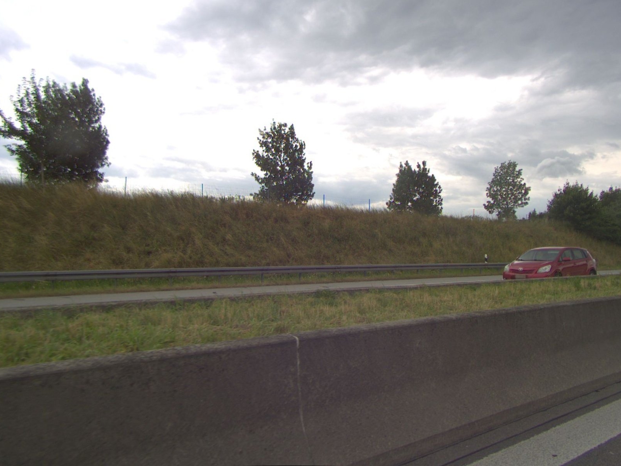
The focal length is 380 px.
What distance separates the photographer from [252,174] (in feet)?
110

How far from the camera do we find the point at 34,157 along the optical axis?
19900 mm

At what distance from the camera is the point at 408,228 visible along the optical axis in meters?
32.9

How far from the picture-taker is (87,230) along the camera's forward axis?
1843cm

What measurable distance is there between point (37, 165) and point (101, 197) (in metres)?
5.96

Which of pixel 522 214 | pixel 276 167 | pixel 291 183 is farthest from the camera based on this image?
pixel 522 214

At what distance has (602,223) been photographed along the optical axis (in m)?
50.6

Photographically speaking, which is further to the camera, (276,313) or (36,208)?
(36,208)

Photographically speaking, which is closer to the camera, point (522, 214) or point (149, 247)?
point (149, 247)

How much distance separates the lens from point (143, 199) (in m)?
22.3

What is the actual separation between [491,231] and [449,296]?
37.9 m

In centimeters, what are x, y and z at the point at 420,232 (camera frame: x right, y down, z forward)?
(926, -9, 3289)

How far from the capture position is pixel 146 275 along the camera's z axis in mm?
17016

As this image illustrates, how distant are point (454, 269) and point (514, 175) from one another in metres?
32.6

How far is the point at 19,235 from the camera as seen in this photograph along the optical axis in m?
16.8

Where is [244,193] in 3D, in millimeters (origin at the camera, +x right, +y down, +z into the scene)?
(-4777, -2733, 27556)

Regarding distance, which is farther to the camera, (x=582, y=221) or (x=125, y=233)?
(x=582, y=221)

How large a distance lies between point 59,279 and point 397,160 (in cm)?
3393

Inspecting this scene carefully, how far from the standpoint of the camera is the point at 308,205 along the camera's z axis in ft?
101

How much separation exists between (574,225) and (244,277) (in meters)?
48.2

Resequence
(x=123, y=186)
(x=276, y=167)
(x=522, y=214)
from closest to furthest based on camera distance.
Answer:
(x=123, y=186)
(x=276, y=167)
(x=522, y=214)

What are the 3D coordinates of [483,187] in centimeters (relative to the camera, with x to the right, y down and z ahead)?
(2272, -576, 5167)

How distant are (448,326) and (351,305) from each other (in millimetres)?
1021
